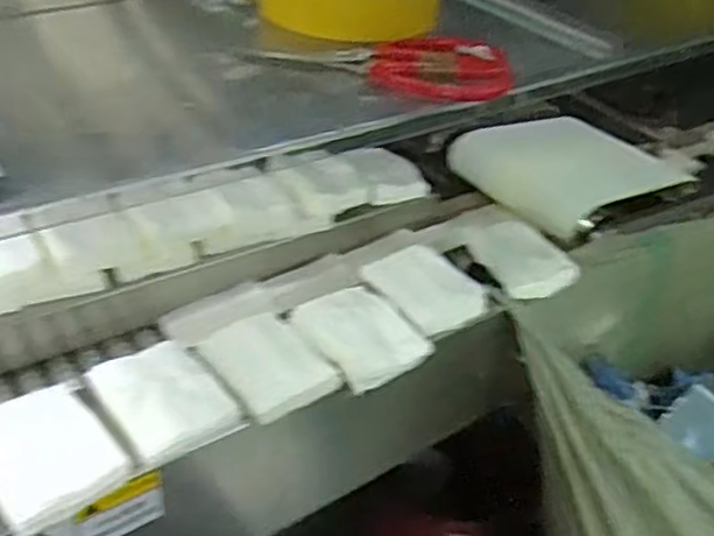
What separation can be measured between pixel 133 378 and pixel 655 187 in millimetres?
662

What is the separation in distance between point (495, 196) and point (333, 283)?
25.5 cm

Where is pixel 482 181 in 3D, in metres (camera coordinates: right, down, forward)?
(0.151, -0.104, 0.903)

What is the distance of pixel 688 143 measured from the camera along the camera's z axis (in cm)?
111.2

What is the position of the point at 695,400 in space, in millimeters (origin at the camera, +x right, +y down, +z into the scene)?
(422, 164, 938)

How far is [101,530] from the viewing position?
0.515 meters

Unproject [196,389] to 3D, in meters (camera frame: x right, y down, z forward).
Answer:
(-0.114, 0.086, 0.533)

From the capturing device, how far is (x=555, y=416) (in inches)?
28.49

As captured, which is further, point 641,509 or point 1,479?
point 641,509

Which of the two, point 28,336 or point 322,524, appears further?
point 322,524

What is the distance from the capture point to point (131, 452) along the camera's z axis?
1.645ft

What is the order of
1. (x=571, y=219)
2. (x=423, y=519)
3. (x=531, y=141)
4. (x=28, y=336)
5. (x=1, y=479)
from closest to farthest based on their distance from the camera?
(x=1, y=479) → (x=28, y=336) → (x=571, y=219) → (x=531, y=141) → (x=423, y=519)

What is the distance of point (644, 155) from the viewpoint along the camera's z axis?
0.975m

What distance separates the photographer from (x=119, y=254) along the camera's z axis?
672 millimetres

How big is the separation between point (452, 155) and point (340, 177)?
197mm

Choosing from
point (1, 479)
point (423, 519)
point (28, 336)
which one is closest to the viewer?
point (1, 479)

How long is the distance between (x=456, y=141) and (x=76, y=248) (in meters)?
0.476

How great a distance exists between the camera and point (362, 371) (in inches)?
23.34

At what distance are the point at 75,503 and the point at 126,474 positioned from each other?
0.114ft

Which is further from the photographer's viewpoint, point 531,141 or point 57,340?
point 531,141

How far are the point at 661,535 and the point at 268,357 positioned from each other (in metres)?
0.454

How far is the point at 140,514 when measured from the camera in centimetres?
53.0

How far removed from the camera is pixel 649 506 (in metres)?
0.739
